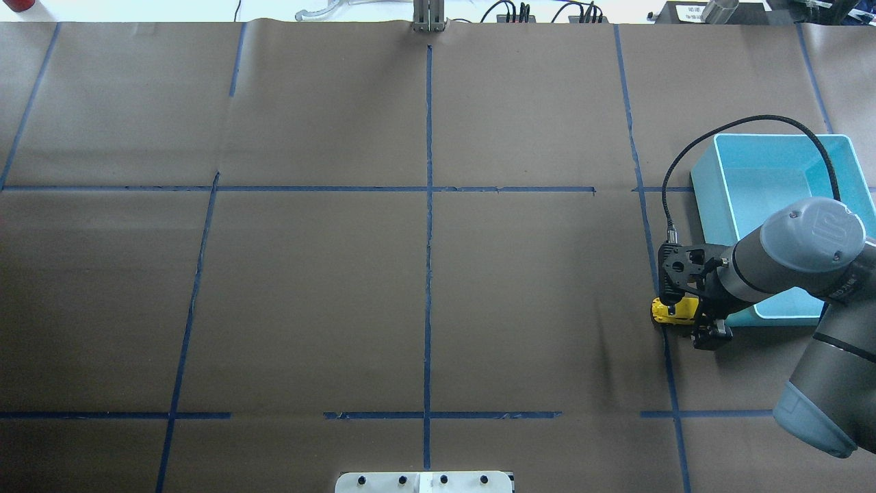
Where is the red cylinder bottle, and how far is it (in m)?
(17, 5), 1.161 m
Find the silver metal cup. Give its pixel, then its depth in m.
(714, 11), 1.077 m
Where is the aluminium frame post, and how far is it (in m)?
(428, 16), 0.993 m
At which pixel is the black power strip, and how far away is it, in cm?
(524, 14), 112.6 cm
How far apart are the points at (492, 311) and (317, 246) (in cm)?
32.9
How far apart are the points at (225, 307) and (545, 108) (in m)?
0.71
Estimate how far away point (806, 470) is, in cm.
73.7
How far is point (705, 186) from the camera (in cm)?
84.9
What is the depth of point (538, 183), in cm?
90.3
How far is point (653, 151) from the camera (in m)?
0.93
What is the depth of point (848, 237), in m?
0.46
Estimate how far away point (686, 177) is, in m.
0.91
